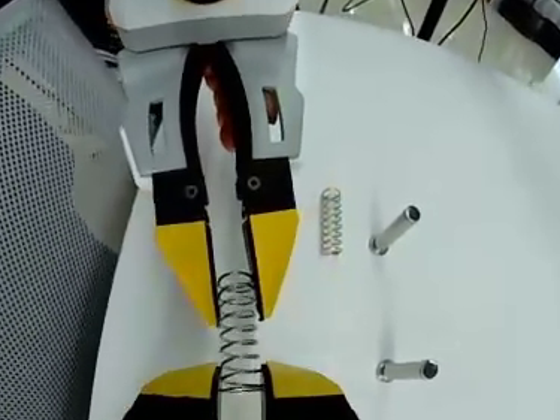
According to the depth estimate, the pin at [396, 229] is 20.5 cm from the camera.
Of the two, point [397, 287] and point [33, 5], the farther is point [397, 287].
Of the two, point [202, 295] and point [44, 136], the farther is point [44, 136].
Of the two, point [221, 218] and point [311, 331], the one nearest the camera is point [311, 331].
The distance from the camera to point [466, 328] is 22.0 cm.
